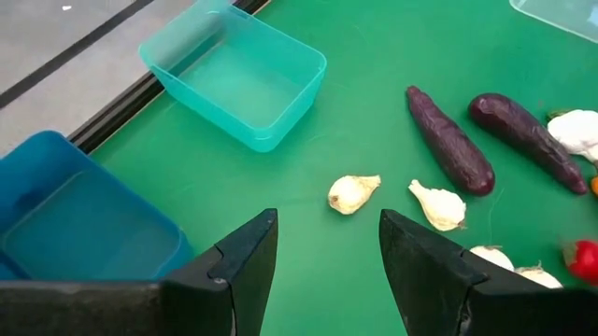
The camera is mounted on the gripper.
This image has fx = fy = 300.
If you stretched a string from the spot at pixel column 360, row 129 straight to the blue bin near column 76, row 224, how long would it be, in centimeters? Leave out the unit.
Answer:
32.8
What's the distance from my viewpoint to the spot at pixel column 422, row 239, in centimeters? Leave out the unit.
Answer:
8.0
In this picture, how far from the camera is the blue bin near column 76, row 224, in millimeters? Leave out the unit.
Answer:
303
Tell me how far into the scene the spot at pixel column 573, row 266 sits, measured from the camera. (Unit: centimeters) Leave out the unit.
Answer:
31.3
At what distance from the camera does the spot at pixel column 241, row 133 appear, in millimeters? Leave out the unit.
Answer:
334
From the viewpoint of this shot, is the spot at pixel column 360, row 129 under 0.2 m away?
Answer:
no
